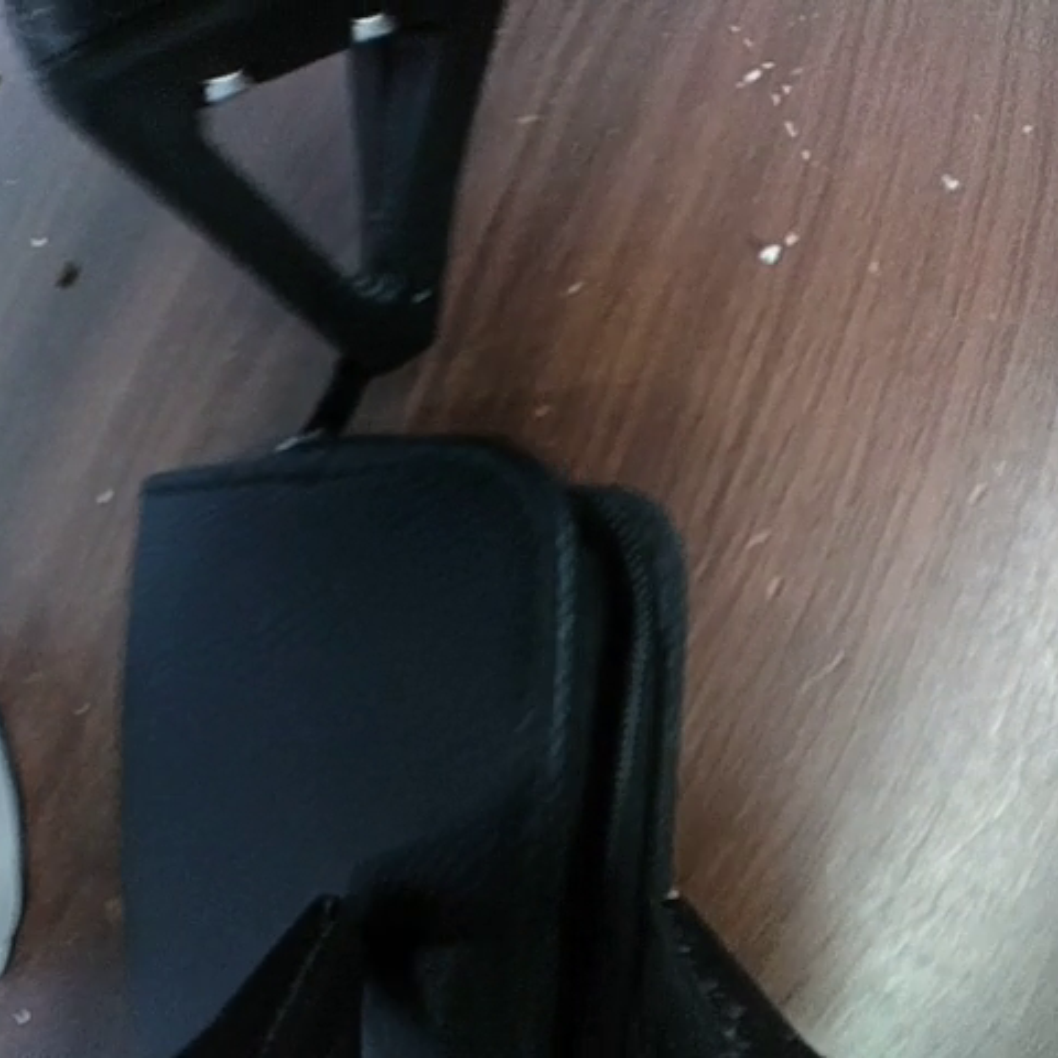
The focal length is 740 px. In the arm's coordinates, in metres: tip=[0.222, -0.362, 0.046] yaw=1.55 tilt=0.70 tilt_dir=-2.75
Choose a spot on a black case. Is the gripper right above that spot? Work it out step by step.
Black case: at (408, 655)
Spot straight below the gripper: (500, 935)
Gap right in the picture ≈ -0.013 m
Gap up in the picture ≈ 0.040 m
Picture right, in the arm's axes = (cos(yaw), sin(yaw)) = (cos(1.55), sin(1.55)) = (0.021, 1.000)
Picture up, in the arm's axes = (-sin(yaw), cos(yaw)) = (-1.000, 0.021)
Move = gap right × picture right + gap up × picture up = -0.013 × (0.021, 1.000) + 0.040 × (-1.000, 0.021) = (-0.040, -0.012) m
New position = tip + move = (0.222, -0.362) + (-0.040, -0.012) = (0.182, -0.374) m
Length of the move = √((-0.040)² + (-0.012)²) = 0.042 m
Lined up (within 0.02 m)? 0.042 ≥ 0.02, so no
